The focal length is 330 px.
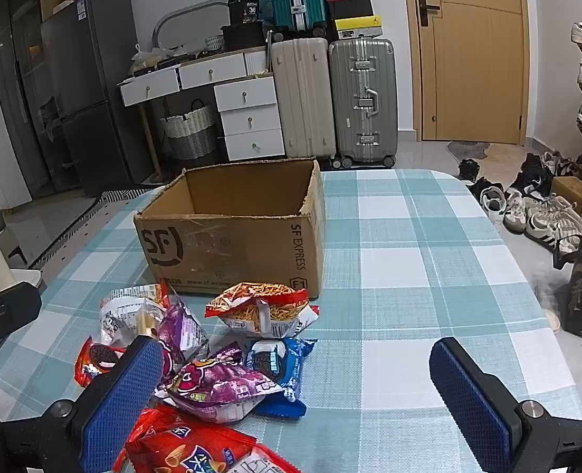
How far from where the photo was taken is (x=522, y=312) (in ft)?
0.94

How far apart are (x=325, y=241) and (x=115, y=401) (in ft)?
1.32

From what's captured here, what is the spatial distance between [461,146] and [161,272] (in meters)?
2.41

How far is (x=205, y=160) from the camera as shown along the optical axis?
2178 millimetres

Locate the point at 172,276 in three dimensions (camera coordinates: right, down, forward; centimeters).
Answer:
(-14.8, 4.9, 38.8)

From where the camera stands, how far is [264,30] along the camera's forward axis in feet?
5.49

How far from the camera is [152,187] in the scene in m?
2.21

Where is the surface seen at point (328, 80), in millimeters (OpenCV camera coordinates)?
(215, -900, 1716)

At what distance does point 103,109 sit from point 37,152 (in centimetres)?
111.9

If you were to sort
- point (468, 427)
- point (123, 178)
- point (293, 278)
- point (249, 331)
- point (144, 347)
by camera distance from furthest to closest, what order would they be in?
point (123, 178) → point (293, 278) → point (249, 331) → point (144, 347) → point (468, 427)

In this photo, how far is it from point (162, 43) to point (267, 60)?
101.6 centimetres

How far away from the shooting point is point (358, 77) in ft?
5.46

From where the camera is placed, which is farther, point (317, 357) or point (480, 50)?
point (480, 50)

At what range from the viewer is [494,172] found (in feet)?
5.83

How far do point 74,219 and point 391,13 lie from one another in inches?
107.72

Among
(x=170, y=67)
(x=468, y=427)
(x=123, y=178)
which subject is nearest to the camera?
(x=468, y=427)

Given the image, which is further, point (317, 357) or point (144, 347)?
point (317, 357)

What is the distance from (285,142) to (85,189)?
5.941ft

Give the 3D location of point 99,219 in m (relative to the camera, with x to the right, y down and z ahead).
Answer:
(-1.304, -0.129, 1.943)

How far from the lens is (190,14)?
1.90 m

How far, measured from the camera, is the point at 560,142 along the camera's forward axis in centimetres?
172.8

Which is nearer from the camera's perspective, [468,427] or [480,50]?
[468,427]

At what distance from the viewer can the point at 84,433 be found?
0.05 metres
